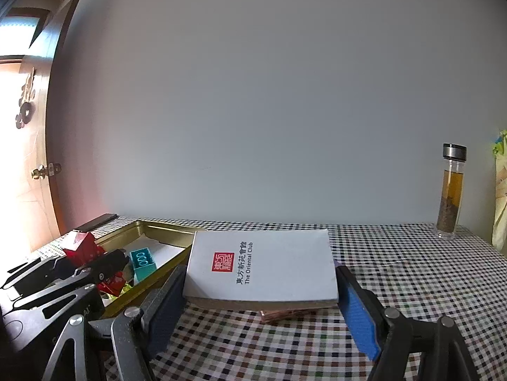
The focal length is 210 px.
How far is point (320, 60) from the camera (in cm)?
39.5
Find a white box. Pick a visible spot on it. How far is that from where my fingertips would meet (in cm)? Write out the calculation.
Where the fingertips would meet: pixel (261, 268), depth ~ 12.9 cm
White box: pixel (262, 267), depth ~ 10.1 cm
Forward = object depth - fingertip depth = 10.1 - 12.9 = -2.8 cm
Right of the fingertips ~ 0.0 cm
Down from the fingertips ~ -0.9 cm
Straight-line distance = sqrt(forward**2 + right**2 + down**2) = sqrt((-2.8)**2 + 0.0**2 + (-0.9)**2) = 2.9 cm
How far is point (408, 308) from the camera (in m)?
0.198
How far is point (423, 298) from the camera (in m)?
0.207
